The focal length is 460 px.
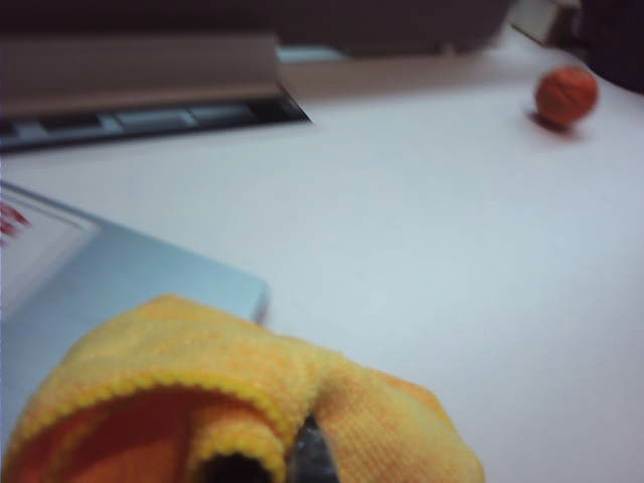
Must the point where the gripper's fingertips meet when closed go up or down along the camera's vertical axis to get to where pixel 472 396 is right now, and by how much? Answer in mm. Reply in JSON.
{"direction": "down", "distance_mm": 68}

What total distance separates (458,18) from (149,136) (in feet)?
1.64

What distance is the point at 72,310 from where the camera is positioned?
0.924ft

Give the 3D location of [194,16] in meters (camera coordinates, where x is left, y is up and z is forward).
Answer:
(0.148, 0.247, 0.502)

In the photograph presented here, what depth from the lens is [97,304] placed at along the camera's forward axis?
0.943 ft

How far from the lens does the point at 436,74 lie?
68.8cm

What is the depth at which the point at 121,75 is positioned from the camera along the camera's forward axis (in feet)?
1.58

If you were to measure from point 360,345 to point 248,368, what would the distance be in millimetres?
239

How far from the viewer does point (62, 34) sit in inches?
17.57

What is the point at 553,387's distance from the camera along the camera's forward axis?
1.090ft

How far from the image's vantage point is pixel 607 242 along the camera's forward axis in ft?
1.54

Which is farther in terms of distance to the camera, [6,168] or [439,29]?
[439,29]

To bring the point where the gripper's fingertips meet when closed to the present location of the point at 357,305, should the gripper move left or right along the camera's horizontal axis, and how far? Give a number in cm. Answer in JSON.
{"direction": "right", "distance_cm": 3.0}

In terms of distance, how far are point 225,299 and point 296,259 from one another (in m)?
0.08

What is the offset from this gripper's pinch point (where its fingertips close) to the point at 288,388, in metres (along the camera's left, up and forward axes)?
(0.000, 0.007, 0.003)

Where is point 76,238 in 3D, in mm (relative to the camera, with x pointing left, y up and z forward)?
(177, 3, 320)

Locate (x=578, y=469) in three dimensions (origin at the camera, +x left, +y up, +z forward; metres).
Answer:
(-0.158, -0.144, 0.291)

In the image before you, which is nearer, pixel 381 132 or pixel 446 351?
pixel 446 351

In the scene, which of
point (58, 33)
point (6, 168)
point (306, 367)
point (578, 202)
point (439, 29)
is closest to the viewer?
point (306, 367)

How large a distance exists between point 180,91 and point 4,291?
0.31m

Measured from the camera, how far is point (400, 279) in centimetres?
37.9

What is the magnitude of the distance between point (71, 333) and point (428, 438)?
0.24m

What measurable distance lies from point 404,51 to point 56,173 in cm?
53.6

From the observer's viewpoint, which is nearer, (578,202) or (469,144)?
(578,202)

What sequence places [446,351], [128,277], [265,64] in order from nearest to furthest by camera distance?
[128,277] → [446,351] → [265,64]

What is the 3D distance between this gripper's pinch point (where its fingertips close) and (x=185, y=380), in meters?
0.02

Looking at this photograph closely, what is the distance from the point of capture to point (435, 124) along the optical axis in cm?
57.8
